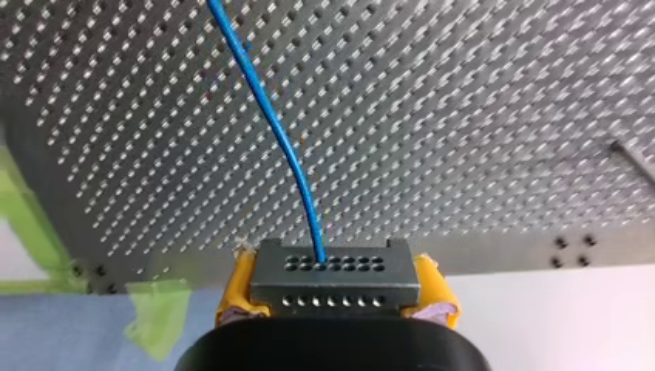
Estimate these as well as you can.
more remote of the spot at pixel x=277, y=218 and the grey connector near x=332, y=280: the spot at pixel x=277, y=218
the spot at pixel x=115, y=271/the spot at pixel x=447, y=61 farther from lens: the spot at pixel x=115, y=271
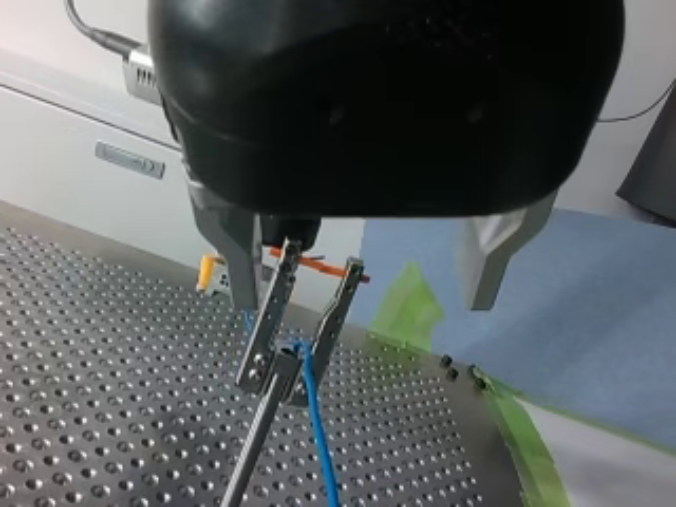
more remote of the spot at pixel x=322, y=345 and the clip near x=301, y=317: the clip near x=301, y=317
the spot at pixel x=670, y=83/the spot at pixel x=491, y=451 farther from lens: the spot at pixel x=670, y=83
